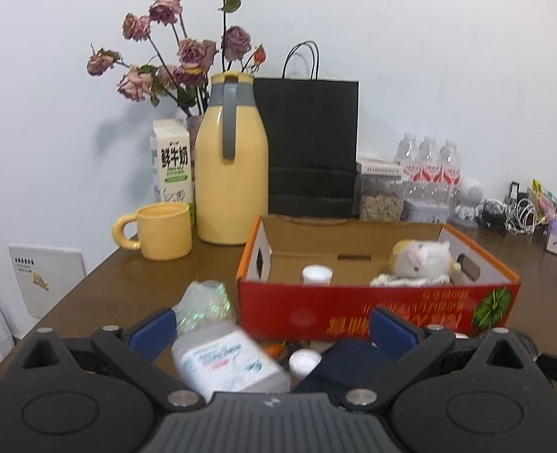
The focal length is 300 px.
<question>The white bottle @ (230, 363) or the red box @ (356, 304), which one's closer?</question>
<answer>the white bottle</answer>
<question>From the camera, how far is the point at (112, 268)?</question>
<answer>44.4cm</answer>
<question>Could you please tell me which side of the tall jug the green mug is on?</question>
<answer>The mug is actually yellow, and it is to the left of the tall jug.</answer>
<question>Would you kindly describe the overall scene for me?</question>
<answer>A cluttered brown table stands against a pale wall, with a large open box and various small items on it. Behind them are a tall jug, a carton, flowers, a black paper bag and some clear bottles. The dark jaws of a gripper reach in from the bottom of the view.</answer>
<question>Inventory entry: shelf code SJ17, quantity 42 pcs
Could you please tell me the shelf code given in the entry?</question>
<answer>SJ17</answer>
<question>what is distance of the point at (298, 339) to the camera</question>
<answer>29.2cm</answer>
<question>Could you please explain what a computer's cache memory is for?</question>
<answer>Cache memory keeps frequently used data close to the processor so it can be reached faster.</answer>
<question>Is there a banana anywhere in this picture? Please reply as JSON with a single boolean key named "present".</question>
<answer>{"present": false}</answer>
